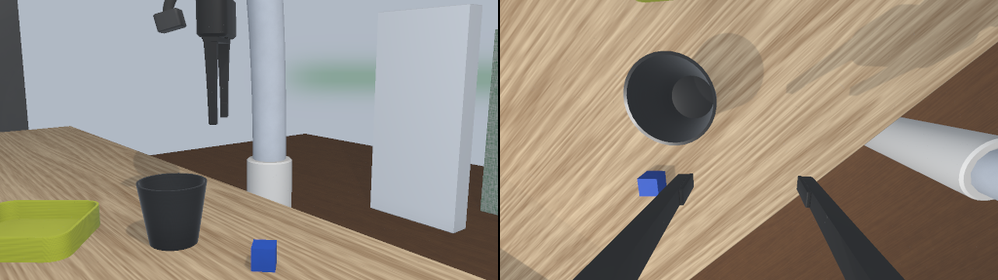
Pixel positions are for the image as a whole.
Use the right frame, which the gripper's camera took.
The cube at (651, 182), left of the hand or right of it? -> Left, I think.
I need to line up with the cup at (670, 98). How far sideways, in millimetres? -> Approximately 96 millimetres left.
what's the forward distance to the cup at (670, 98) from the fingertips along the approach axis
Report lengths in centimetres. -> Estimated 13.2 centimetres.
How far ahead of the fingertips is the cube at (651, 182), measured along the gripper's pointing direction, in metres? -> Still 0.116 metres.
